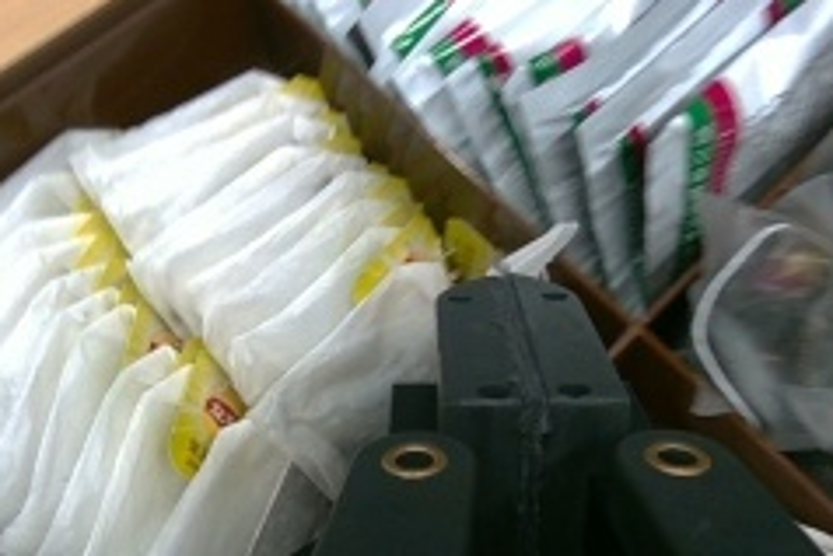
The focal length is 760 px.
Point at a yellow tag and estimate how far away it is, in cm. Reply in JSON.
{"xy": [215, 407], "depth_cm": 16.6}
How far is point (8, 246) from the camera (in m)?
0.166
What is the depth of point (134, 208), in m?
0.171
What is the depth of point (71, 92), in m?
0.168
